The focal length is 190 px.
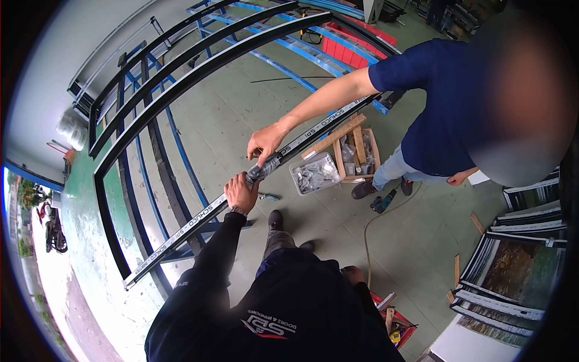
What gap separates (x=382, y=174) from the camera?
108.9 cm

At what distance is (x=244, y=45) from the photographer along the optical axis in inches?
31.80

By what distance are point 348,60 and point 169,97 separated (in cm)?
189.6

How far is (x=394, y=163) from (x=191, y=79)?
1.201 meters

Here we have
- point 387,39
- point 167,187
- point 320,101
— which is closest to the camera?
point 320,101

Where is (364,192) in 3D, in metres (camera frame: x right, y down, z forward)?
(0.588, 0.084, 1.404)

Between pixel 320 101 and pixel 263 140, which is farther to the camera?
pixel 263 140

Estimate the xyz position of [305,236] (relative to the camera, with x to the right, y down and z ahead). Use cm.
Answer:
(11.9, 42.1, 141.2)

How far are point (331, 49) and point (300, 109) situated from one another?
1.920 metres

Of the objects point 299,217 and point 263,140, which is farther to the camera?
point 299,217

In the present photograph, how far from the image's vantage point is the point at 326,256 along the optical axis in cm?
135.1

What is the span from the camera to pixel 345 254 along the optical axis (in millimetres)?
1342

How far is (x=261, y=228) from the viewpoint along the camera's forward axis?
1407mm

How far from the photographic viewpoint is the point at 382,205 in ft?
3.995

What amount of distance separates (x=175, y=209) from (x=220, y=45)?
8.057 ft

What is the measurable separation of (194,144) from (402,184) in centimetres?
195.9

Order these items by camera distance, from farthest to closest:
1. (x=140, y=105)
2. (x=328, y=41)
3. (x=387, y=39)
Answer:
(x=328, y=41) > (x=387, y=39) > (x=140, y=105)

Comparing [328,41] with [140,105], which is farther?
[328,41]

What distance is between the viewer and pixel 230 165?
5.010 ft

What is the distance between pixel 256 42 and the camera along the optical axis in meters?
0.831

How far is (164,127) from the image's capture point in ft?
5.378

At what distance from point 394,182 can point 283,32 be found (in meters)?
1.441

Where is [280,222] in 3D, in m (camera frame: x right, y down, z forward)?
(-0.076, 0.302, 1.383)
